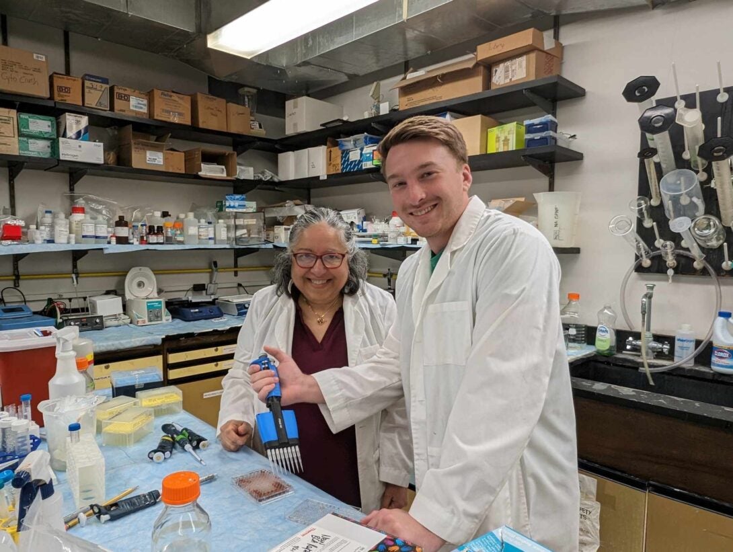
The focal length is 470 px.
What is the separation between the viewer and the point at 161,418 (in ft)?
5.03

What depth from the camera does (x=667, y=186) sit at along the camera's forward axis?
86.0 inches

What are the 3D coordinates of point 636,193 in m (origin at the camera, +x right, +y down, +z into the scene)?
(1.39, -0.42, 2.45)

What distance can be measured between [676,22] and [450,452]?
2.50m

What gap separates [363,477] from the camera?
1.46 metres

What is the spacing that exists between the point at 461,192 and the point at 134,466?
1.06 meters

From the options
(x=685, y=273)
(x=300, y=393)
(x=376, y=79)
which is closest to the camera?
(x=300, y=393)

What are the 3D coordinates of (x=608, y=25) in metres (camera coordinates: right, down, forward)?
(1.29, -1.33, 2.53)

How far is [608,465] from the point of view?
1.83m

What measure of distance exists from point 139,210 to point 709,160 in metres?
3.49

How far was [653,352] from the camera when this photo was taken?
7.65ft

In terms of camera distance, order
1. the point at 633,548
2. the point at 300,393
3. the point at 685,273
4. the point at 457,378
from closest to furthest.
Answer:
the point at 457,378 → the point at 300,393 → the point at 633,548 → the point at 685,273

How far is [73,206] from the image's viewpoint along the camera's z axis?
3209 mm

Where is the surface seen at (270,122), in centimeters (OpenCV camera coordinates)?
(-88, -142, 438)

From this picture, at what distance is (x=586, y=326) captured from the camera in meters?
2.61

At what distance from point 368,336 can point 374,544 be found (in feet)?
2.77

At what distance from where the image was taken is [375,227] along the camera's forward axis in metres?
3.34

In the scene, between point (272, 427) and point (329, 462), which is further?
point (329, 462)

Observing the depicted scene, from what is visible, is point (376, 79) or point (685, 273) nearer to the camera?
point (685, 273)

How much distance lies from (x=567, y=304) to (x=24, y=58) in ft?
11.1

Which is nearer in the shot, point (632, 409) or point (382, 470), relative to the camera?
point (382, 470)

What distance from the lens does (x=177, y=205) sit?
12.5 ft

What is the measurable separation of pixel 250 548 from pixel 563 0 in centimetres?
267
